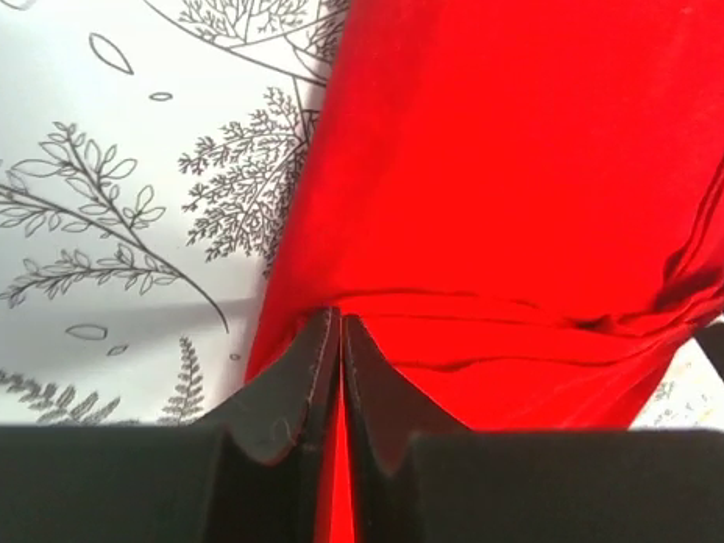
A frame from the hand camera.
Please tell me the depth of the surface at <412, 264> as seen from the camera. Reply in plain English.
The estimated depth of the surface at <412, 264> from the camera is 16.4 cm.
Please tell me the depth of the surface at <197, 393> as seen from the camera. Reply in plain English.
The distance between the lens and the surface at <197, 393> is 15.7 cm.
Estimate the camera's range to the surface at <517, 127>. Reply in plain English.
Relative to the camera, the surface at <517, 127> sits at a depth of 15.6 cm.
